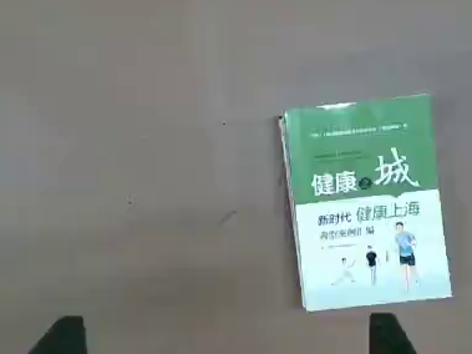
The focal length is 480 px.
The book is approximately seven inches in width.
